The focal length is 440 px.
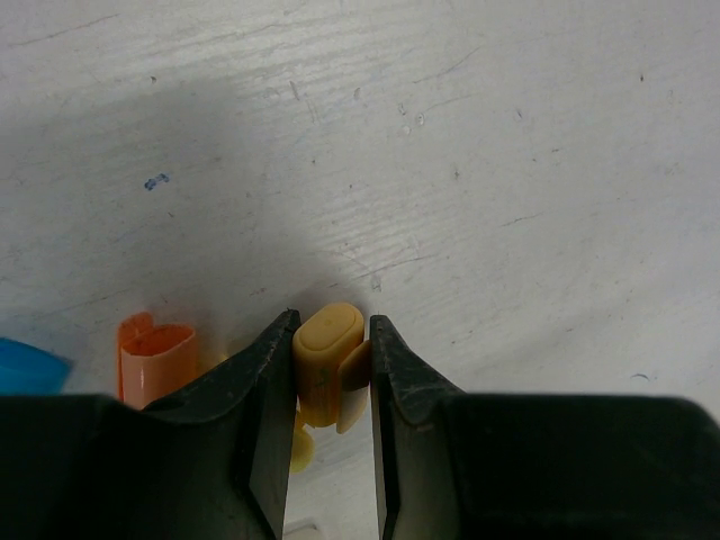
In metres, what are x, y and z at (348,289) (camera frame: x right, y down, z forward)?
(-0.001, 0.005, 0.154)

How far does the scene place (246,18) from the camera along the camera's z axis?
0.12 metres

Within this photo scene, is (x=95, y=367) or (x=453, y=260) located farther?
(x=453, y=260)

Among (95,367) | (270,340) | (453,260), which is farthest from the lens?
(453,260)

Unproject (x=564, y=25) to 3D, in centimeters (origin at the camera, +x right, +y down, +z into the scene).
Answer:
(7.2, -8.4, 14.7)

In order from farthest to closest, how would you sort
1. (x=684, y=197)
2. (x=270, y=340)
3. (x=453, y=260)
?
(x=684, y=197), (x=453, y=260), (x=270, y=340)

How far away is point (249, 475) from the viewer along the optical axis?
0.245ft

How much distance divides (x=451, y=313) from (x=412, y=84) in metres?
0.08

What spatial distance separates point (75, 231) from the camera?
0.12 m

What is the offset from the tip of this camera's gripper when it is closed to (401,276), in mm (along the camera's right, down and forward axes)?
(23, -16, 8)

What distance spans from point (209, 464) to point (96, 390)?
104mm

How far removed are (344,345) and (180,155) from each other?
0.237 ft

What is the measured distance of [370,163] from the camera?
0.467 ft

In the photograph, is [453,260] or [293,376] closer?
[293,376]

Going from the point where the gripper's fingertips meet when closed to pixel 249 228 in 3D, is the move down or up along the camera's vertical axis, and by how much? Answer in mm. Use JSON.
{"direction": "up", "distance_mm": 31}

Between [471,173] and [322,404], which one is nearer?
[322,404]

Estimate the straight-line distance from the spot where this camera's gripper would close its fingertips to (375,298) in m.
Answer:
0.02

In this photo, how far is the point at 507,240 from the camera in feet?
0.55

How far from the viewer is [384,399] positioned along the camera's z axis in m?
0.08

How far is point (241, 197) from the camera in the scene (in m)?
0.13

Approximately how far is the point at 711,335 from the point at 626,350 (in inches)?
2.13

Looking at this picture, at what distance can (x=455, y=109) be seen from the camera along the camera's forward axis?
145 millimetres

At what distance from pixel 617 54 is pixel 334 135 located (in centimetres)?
10.8

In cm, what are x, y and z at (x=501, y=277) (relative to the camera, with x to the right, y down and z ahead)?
(5.8, 0.1, 17.1)

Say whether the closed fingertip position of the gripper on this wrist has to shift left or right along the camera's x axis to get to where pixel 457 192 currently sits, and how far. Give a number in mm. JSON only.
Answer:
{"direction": "right", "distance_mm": 42}

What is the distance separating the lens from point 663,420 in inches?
1.30
